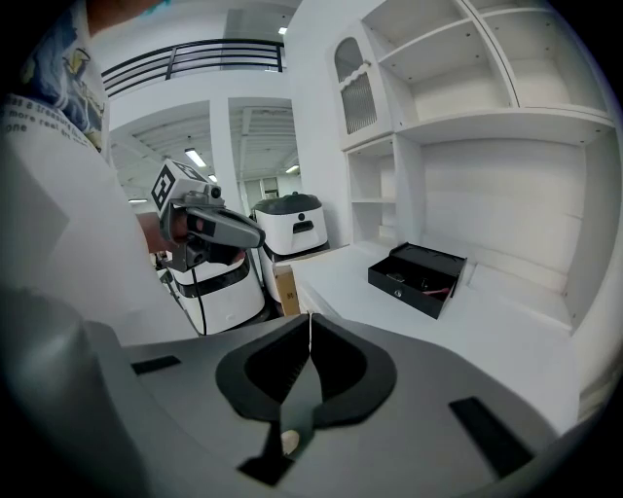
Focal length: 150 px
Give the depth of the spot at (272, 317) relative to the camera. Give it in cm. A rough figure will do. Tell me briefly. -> Looking through the camera, the spot at (272, 317) is about 114 centimeters away.
